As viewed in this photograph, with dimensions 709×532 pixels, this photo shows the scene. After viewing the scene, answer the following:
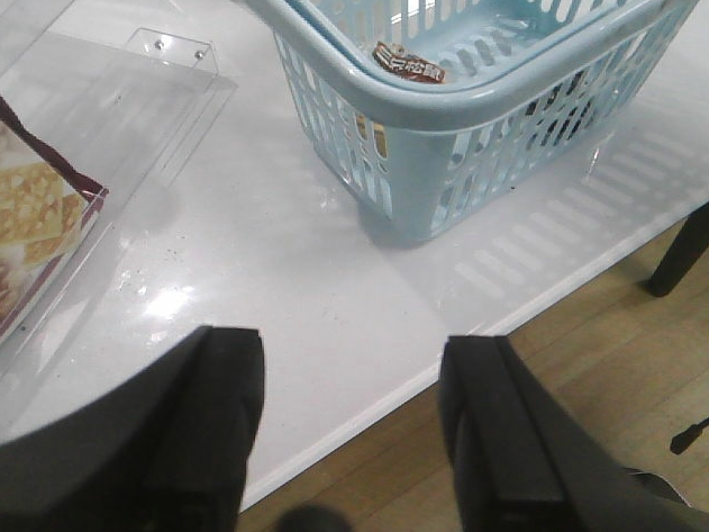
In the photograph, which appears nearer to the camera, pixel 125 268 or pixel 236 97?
pixel 125 268

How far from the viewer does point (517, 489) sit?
0.074 metres

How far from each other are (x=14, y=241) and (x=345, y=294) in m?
0.232

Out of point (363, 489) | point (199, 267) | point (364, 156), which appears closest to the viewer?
point (364, 156)

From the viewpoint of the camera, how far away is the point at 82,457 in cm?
7.1

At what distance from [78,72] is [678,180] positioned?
1.825 ft

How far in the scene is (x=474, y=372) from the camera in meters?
0.101

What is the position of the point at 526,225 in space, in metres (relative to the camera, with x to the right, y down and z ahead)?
(0.136, -0.032, 0.434)

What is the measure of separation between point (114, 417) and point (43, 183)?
37.4 centimetres

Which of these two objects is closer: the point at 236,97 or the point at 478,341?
the point at 478,341

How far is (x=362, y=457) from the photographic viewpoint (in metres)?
1.102

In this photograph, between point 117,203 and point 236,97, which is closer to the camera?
point 117,203

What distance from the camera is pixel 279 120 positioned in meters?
0.498

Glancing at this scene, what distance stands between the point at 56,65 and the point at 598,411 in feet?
3.636

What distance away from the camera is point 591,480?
75 mm

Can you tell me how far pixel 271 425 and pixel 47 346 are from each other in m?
0.175

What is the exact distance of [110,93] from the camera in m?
0.523

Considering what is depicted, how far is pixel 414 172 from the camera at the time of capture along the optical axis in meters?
0.332

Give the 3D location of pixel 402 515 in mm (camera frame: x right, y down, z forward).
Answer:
(90, 462, 1051)

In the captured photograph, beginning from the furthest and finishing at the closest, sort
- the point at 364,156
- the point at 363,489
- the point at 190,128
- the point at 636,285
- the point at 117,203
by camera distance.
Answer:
the point at 636,285, the point at 363,489, the point at 190,128, the point at 117,203, the point at 364,156

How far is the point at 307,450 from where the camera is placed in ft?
1.185

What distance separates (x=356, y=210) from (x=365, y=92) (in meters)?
0.191

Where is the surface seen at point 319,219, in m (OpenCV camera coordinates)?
(-0.028, -0.037, 0.445)
